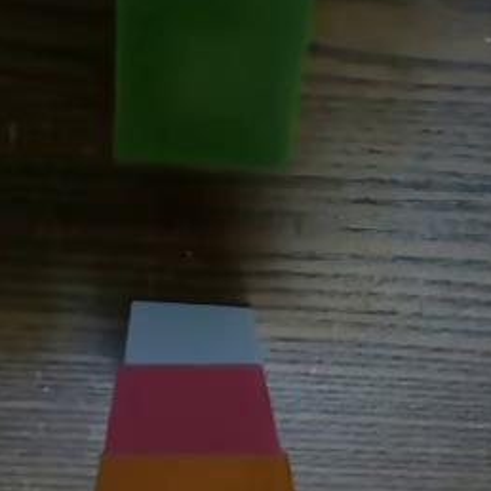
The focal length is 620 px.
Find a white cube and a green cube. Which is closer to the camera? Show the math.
White cube: at (193, 333), depth ≈ 12.0 cm
Green cube: at (210, 77), depth ≈ 8.3 cm
Compare the depths: 8.3 < 12.0
Answer: green cube
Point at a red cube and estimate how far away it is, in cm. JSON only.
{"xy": [193, 410], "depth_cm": 9.4}
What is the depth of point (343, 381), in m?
0.14
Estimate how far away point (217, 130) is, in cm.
8.7
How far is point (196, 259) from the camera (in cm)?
12.6
